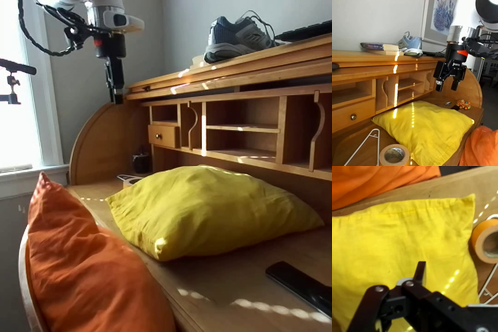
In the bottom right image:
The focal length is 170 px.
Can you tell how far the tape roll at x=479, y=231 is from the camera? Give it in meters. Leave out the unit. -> 0.430
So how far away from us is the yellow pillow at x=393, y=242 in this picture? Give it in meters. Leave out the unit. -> 0.422
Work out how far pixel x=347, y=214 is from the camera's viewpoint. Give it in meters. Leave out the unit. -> 0.458
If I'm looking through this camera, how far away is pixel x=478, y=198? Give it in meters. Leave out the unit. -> 0.435
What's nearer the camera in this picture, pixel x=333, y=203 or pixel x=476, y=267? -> pixel x=333, y=203
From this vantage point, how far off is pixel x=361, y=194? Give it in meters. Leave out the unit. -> 0.420
